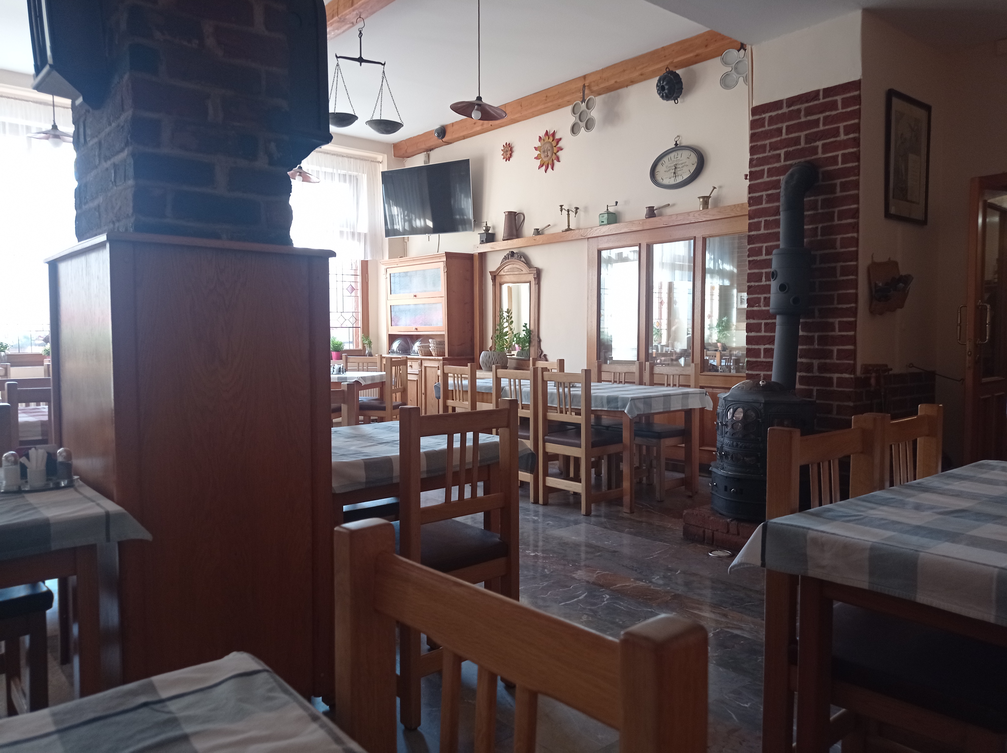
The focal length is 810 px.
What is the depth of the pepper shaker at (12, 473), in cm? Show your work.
Opposite edges: (11, 451), (11, 491)
Actual size ≈ 9.9 cm
Size in the image = 491 - 451 = 40 px
Depth = focal length * actual size / size in the image = 810 * 9.9 / 40 = 200.5 cm
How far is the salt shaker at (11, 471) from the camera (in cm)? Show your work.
Opposite edges: (11, 451), (11, 491)
Actual size ≈ 9.9 cm
Size in the image = 491 - 451 = 40 px
Depth = focal length * actual size / size in the image = 810 * 9.9 / 40 = 200.5 cm
